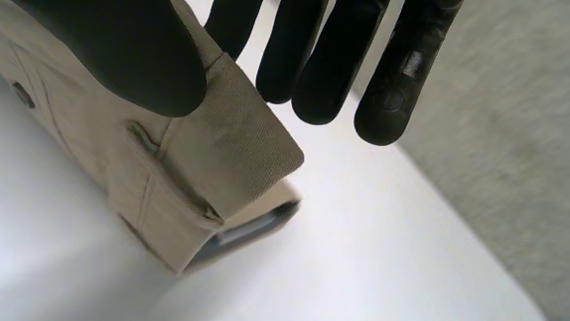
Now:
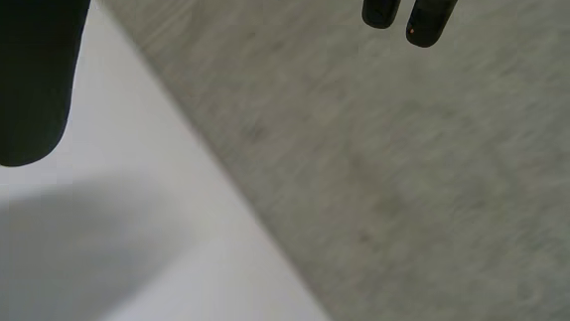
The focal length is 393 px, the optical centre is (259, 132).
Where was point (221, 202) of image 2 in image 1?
[386, 153]
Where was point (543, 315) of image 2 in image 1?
out of view
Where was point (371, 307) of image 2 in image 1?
[513, 228]
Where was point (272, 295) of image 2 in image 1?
[428, 216]
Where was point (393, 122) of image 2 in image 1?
[525, 84]
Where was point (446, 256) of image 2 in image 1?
out of view
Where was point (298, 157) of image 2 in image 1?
[444, 117]
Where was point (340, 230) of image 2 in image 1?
[482, 170]
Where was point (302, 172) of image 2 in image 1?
[448, 128]
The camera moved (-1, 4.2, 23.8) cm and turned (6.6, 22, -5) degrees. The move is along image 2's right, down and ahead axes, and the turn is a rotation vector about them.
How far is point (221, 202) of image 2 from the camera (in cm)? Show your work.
Same point in image 1: (386, 153)
Lens distortion: small
Without the rotation = (386, 153) rotated by (-6.6, -22, 5) degrees = (227, 202)
Shift in x = 227 - 221 = 6 px, too small to triangulate
Depth by eye ≈ 50.9 cm
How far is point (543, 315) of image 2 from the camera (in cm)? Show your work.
Same point in image 1: out of view, so can't triangulate
Depth by eye ≈ 47.9 cm
